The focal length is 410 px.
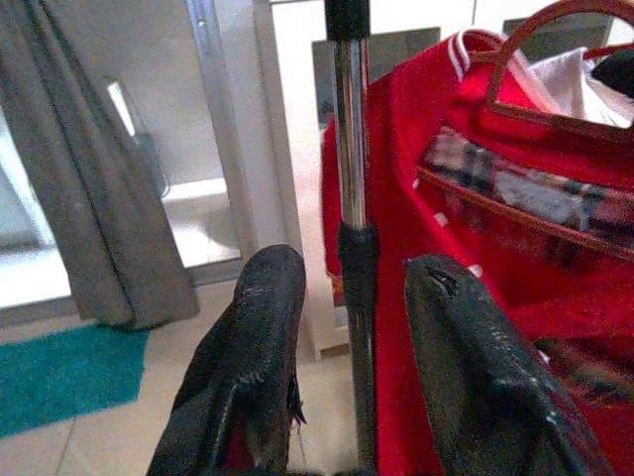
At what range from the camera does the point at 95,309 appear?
1.093 meters

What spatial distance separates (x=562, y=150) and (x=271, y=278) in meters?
0.283

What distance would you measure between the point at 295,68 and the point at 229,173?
1.756 feet

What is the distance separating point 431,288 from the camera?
8.1 centimetres

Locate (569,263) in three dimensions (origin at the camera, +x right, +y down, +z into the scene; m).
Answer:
(0.182, 0.018, 0.293)

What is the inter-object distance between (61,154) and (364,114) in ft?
2.903

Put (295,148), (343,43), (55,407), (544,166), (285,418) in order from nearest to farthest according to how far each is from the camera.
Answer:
(285,418) → (343,43) → (544,166) → (295,148) → (55,407)

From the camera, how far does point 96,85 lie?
2.798ft

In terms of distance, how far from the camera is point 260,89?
1.032 m

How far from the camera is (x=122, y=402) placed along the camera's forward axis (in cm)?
101.6

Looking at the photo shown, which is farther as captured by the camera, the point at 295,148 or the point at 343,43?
the point at 295,148

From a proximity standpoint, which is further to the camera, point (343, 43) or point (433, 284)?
point (343, 43)

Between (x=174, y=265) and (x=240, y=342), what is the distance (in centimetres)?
111.8

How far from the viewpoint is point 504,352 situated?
2.43 inches

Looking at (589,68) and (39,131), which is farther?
(39,131)

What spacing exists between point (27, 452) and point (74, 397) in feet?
0.468

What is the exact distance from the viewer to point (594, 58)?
347 millimetres

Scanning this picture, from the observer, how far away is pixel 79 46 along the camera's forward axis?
2.696ft

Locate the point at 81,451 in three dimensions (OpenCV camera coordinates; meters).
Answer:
(-0.547, 0.489, 0.920)

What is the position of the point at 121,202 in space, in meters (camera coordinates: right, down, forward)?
(-0.480, -0.085, 0.969)

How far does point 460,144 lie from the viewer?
0.318 meters

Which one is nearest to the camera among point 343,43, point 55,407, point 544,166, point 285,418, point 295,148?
point 285,418

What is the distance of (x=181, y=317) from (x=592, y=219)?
1.159 meters
